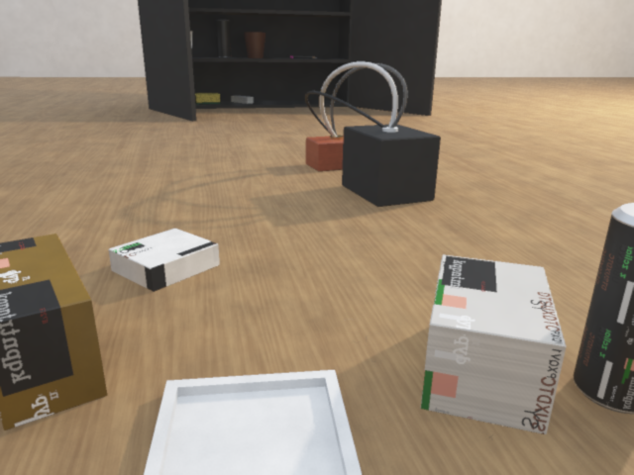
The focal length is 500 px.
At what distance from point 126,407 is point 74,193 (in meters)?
0.566

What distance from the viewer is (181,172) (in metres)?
0.939

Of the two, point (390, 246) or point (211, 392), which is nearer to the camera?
point (211, 392)

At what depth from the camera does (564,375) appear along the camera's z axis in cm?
37.3

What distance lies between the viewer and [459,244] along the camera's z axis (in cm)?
61.6

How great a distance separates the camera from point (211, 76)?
1967 millimetres

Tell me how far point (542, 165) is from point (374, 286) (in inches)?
27.44

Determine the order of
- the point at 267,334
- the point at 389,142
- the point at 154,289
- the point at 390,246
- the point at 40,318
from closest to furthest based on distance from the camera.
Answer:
1. the point at 40,318
2. the point at 267,334
3. the point at 154,289
4. the point at 390,246
5. the point at 389,142

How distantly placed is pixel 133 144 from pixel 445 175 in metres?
0.727

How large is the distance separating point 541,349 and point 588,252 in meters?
0.361

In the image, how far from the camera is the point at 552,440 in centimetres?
31.1

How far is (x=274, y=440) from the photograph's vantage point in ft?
0.996

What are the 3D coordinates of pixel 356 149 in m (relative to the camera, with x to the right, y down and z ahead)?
(0.062, -0.140, 0.796)

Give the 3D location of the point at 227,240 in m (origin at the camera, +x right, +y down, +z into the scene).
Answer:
(-0.111, 0.004, 0.618)

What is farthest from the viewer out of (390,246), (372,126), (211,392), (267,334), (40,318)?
(372,126)

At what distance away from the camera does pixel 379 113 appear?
70.86 inches

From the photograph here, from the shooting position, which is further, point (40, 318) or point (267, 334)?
point (267, 334)

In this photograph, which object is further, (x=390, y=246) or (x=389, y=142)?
(x=389, y=142)

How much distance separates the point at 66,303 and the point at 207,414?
0.113 metres

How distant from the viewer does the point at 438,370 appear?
1.055 feet

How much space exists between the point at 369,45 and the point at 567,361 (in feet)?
5.402

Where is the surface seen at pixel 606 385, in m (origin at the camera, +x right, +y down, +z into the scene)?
(0.192, 0.098, 0.331)

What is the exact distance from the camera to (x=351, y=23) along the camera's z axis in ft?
6.107
